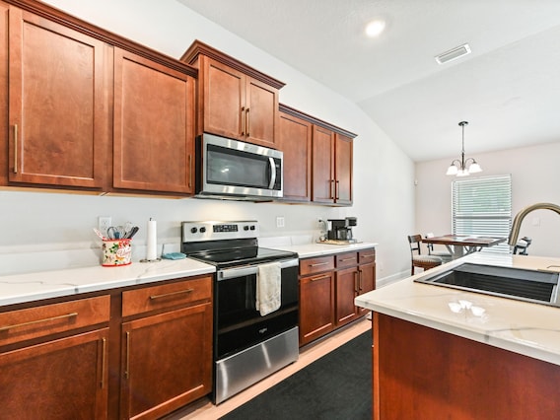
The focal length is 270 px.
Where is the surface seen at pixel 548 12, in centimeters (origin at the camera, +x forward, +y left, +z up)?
(242, -244, 179)

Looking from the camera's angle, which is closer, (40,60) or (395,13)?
(40,60)

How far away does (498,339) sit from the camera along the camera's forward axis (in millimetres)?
675

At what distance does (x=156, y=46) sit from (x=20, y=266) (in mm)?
1751

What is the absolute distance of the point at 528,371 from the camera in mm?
710

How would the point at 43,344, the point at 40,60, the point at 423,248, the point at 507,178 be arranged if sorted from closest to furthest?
the point at 43,344 → the point at 40,60 → the point at 507,178 → the point at 423,248

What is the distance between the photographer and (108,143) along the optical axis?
5.27 ft

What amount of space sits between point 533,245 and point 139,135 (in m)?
5.74

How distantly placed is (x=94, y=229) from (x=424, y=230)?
18.7 feet

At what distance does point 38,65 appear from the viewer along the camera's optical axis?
4.57 feet

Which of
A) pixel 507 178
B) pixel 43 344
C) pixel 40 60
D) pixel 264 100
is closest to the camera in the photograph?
pixel 43 344

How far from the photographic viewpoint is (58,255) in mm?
1660

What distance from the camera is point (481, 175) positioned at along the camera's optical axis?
491 cm

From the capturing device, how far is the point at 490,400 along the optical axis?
0.77 metres

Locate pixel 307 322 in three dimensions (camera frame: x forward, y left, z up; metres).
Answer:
(2.39, -0.24, -1.00)

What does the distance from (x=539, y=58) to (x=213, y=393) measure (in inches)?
175

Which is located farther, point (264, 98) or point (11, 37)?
point (264, 98)

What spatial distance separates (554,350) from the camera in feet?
1.98

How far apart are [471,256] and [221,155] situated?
1.86 meters

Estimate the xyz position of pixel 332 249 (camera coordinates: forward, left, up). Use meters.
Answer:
(2.64, -0.52, -0.39)

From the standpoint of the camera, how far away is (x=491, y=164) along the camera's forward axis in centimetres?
481

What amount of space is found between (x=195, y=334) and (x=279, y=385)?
776 mm
